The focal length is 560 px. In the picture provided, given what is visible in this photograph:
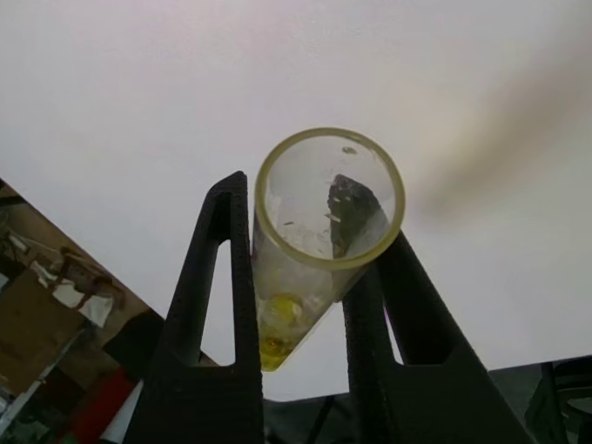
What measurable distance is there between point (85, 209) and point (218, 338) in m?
0.143

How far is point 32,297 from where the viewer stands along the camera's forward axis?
7.257 feet

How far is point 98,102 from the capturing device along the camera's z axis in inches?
12.25

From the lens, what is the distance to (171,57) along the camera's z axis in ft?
0.877

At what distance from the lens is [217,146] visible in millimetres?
297

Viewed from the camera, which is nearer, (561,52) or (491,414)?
(491,414)

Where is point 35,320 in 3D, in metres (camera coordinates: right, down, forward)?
(-1.056, 0.400, 2.188)

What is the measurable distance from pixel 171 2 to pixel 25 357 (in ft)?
7.288

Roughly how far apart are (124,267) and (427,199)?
263 millimetres

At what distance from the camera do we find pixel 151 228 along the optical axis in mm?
378

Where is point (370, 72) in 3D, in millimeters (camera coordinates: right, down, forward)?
(30, -61, 231)

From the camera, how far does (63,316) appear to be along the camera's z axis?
2.273 meters

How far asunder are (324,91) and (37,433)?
3.373m

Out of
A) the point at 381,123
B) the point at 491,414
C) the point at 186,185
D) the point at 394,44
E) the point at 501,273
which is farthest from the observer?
the point at 186,185

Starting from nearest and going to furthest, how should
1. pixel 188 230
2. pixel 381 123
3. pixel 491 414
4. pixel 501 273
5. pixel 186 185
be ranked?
pixel 491 414 → pixel 381 123 → pixel 501 273 → pixel 186 185 → pixel 188 230

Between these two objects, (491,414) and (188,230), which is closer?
(491,414)

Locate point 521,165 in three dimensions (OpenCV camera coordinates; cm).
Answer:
(8.9, -2.3, 23.2)

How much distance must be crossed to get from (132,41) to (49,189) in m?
0.178

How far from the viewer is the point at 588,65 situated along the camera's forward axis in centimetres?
19.6

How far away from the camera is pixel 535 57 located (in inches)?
7.90

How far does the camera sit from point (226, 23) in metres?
0.242

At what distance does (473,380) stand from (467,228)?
19.3 cm

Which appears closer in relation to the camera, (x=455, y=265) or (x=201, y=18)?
(x=201, y=18)
